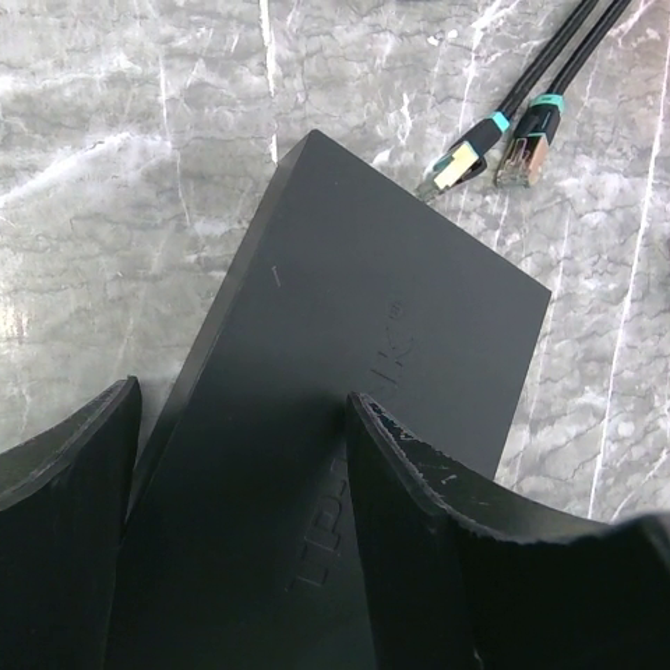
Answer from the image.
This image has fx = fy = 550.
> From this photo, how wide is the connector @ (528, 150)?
1.4 cm
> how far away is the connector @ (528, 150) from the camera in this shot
20.6 cm
